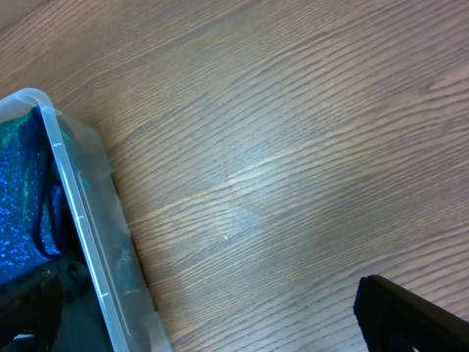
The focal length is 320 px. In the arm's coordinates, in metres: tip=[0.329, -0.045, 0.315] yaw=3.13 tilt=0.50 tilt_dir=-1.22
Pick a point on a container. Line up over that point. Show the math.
Container: at (137, 332)
Spot straight below the gripper: (257, 210)
Gap right in the image: about -0.129 m
Gap up in the image: about -0.135 m
Image right, in the arm's axes = (cos(yaw), sin(yaw)) = (cos(3.13), sin(3.13)) = (-1.000, 0.012)
Image up, in the arm's axes = (-sin(yaw), cos(yaw)) = (-0.012, -1.000)
Move = gap right * image right + gap up * image up = -0.129 * (-1.000, 0.012) + (-0.135) * (-0.012, -1.000) = (0.131, 0.133) m
New position = tip + move = (0.329, -0.045) + (0.131, 0.133) = (0.460, 0.088) m
Distance to move = sqrt(0.131^2 + 0.133^2) = 0.187 m
Already lined up (within 0.02 m)? 0.187 >= 0.02, so no
